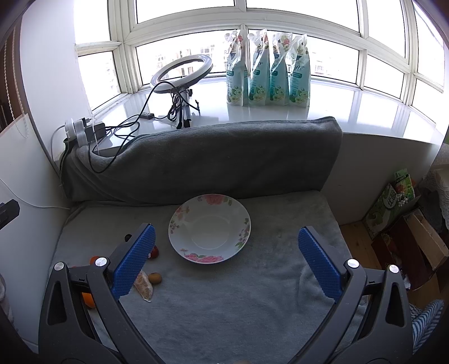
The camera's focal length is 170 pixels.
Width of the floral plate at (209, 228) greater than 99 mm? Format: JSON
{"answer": true}
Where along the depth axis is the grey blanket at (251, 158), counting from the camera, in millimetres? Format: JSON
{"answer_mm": 362}
